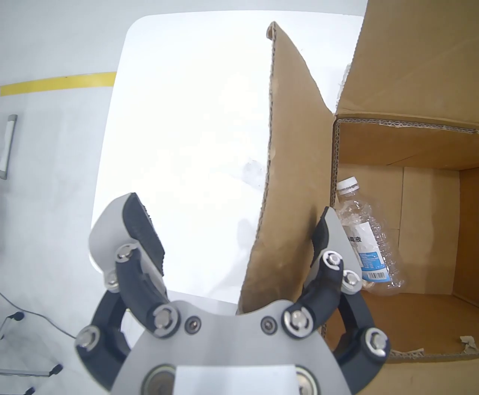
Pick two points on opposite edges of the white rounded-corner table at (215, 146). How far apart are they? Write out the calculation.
True size ≈ 59.2 cm
Endpoints: (183, 292), (247, 10)
Size in pixels = √((247 − 183)² + (292 − 10)²) = 289 px
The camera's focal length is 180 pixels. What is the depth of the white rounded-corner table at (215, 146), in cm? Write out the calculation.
Depth = focal length × true size ÷ size in pixels = 180 × 59.2 ÷ 289 = 36.9 cm
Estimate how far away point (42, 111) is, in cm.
114.3
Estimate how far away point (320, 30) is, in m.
0.329
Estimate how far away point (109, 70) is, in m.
1.086
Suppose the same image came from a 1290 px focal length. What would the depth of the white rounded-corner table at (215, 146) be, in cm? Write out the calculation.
Depth = focal length × true size ÷ size in pixels = 1290 × 59.2 ÷ 289 = 264.2 cm
